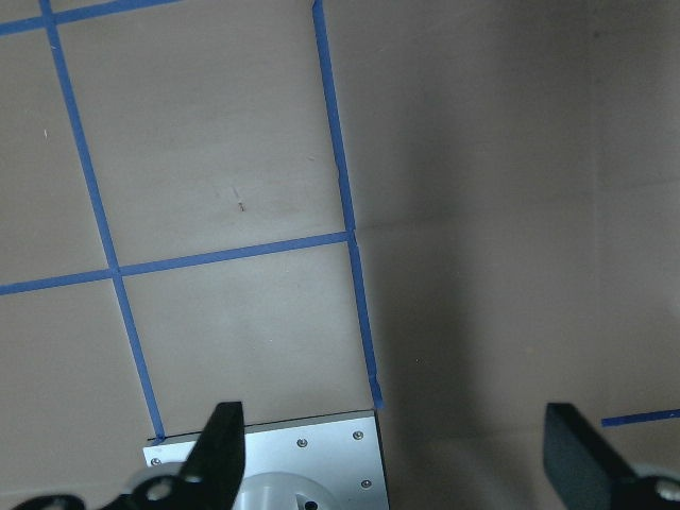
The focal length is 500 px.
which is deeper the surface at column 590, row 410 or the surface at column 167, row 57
the surface at column 590, row 410
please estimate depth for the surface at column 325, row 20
roughly 43.9 cm
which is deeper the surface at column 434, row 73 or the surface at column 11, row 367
the surface at column 11, row 367
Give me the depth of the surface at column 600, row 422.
roughly 52.6 cm
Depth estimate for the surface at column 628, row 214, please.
roughly 47.7 cm
